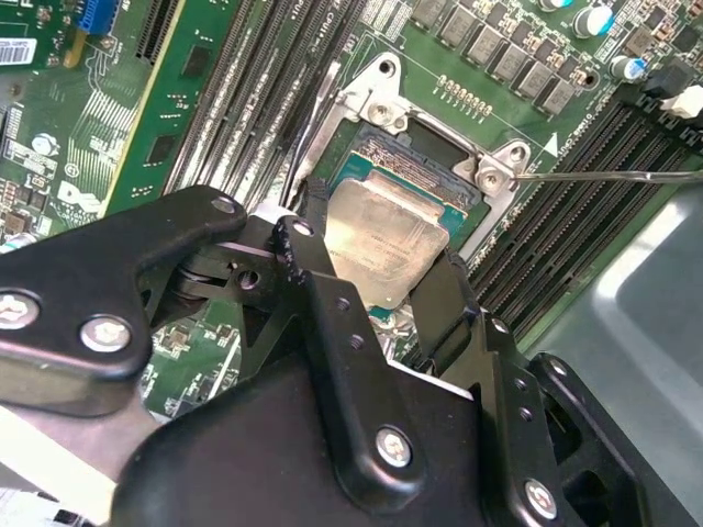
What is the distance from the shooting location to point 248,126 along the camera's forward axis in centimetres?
15.1

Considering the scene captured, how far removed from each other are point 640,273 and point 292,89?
14.8 cm

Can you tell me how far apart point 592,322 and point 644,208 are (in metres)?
0.049

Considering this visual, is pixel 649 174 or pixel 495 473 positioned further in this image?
pixel 649 174

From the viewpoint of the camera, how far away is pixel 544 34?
140 millimetres

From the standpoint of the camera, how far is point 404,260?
14.9 cm

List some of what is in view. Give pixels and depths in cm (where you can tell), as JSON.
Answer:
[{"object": "thin wire locking lever", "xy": [615, 175]}, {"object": "cpu", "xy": [387, 231], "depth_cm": 14.2}]

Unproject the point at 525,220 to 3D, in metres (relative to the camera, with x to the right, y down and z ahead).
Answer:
(0.068, -0.016, 0.168)

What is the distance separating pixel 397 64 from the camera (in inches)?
5.62

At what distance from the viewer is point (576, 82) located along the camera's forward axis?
147 mm

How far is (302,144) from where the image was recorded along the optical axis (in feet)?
0.507

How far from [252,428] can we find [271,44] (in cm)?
12.2

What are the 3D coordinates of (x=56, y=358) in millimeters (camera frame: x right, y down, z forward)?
(-36, 12, 53)

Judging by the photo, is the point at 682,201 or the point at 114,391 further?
the point at 682,201

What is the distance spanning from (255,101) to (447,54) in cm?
6.6

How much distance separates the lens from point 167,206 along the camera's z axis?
3.62 inches

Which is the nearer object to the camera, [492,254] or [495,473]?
[495,473]

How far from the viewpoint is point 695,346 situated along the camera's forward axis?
0.136 m
